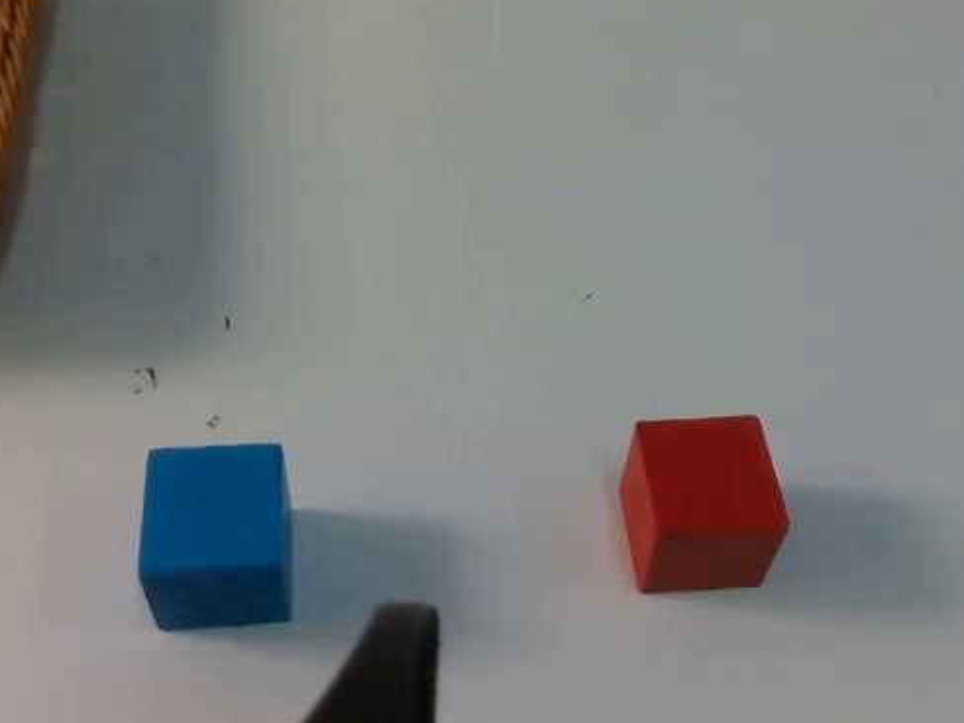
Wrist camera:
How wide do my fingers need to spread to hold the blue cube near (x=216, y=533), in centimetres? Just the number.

5.2

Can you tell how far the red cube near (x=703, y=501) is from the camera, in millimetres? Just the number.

431

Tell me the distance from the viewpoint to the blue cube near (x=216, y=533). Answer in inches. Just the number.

16.4

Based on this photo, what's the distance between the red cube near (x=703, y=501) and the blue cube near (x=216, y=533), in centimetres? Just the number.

17.3

